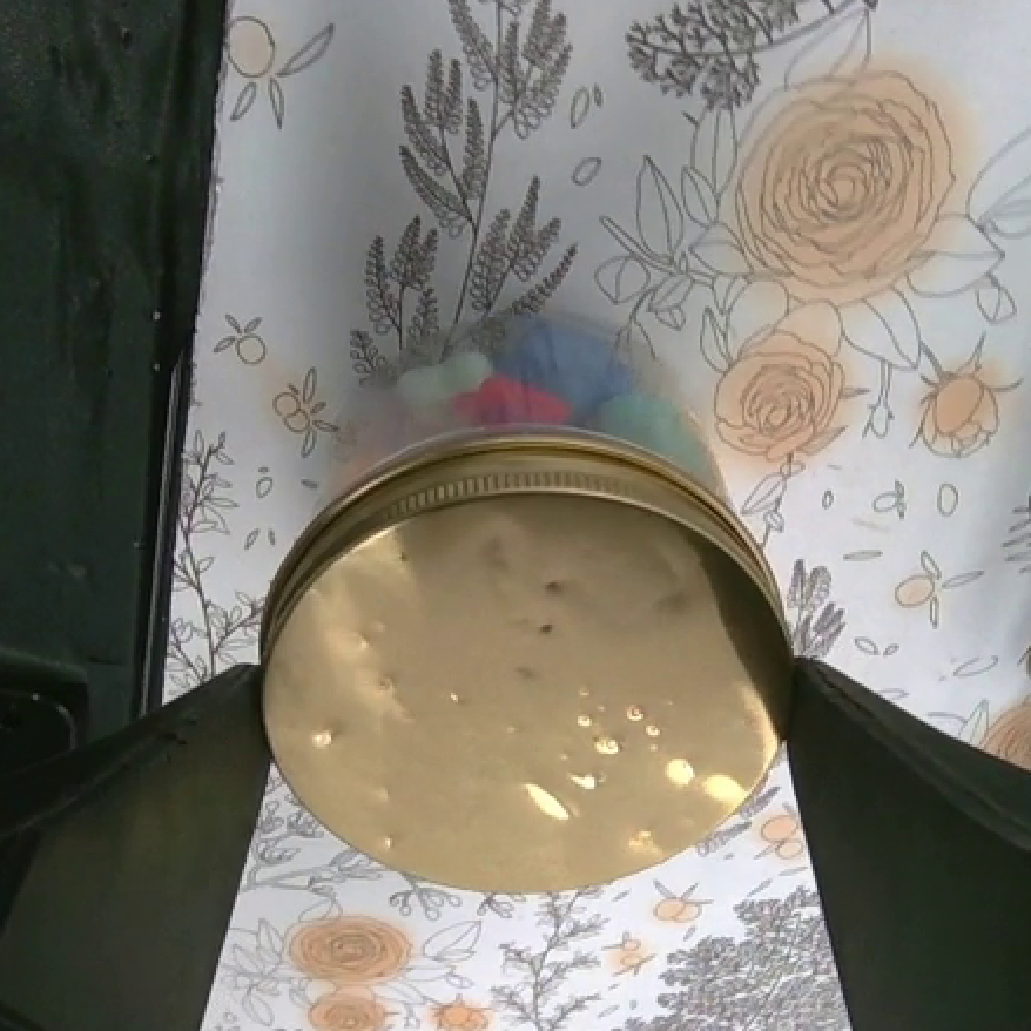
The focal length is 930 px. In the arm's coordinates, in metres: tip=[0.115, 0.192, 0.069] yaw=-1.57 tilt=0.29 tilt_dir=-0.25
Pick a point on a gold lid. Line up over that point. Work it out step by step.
Gold lid: pixel (524, 644)
Going straight down, the gripper lands at: (530, 681)
Gap right in the image ≈ -0.001 m
Gap up in the image ≈ 0.015 m
Image right, in the arm's axes = (cos(yaw), sin(yaw)) = (cos(-1.57), sin(-1.57)) = (0.001, -1.000)
Image up, in the arm's axes = (-sin(yaw), cos(yaw)) = (1.000, 0.001)
Move = gap right * image right + gap up * image up = -0.001 * (0.001, -1.000) + 0.015 * (1.000, 0.001) = (0.015, 0.001) m
Target = tip + move = (0.115, 0.192) + (0.015, 0.001) = (0.130, 0.193) m
Length of the move = sqrt(0.015^2 + 0.001^2) = 0.015 m
Lined up to begin with (within 0.02 m)? 0.015 < 0.02, so yes
